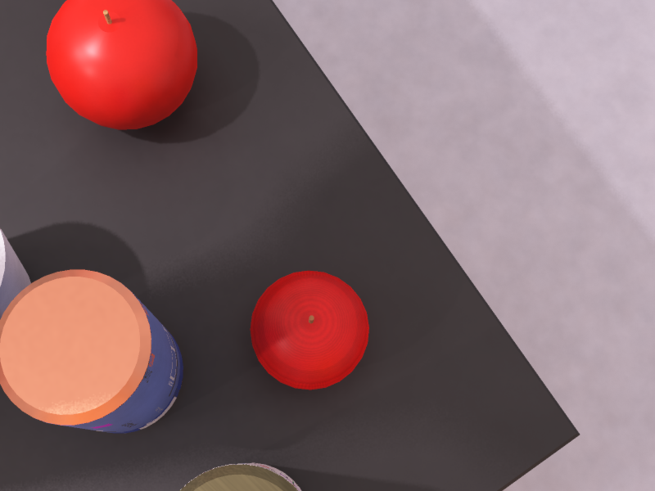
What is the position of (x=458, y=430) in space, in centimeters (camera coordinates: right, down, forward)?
(7.3, 10.3, 47.6)

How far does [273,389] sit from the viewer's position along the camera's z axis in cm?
47.7

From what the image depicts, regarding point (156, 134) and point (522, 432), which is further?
point (156, 134)

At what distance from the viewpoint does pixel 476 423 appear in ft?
1.567

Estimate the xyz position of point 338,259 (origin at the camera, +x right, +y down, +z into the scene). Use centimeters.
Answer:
(0.6, 0.8, 49.7)

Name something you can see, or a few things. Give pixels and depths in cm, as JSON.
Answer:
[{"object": "can", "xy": [88, 354], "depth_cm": 35.7}]

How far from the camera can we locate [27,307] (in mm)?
360

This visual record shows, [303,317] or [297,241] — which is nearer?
[303,317]

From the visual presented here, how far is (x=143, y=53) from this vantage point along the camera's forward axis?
44.6cm

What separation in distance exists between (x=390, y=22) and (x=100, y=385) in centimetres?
104.6

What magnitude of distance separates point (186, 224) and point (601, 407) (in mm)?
850

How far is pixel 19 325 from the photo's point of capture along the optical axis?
35.8 centimetres

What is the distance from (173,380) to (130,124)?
0.471 ft

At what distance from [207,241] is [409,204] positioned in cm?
12.1

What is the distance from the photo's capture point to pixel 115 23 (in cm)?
44.4

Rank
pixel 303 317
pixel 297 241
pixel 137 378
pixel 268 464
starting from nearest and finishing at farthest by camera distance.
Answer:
pixel 137 378 → pixel 303 317 → pixel 268 464 → pixel 297 241

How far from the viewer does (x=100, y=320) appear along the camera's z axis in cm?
36.0

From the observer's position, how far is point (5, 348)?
0.356m
